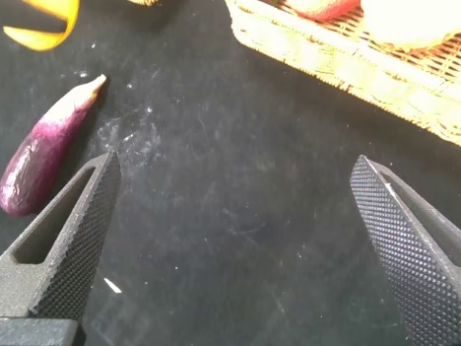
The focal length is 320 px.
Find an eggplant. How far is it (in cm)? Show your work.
Position in the image: (47, 148)
Opposite edges: (11, 214), (74, 87)
Size in pixels = sqrt((74 - 11)^2 + (214 - 87)^2) = 142 px
Actual size ≈ 14.8 cm
Distance = focal length * actual size / size in pixels = 320 * 14.8 / 142 = 33.4 cm
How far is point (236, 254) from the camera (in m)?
0.28
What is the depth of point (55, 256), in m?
0.08
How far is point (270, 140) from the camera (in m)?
0.29
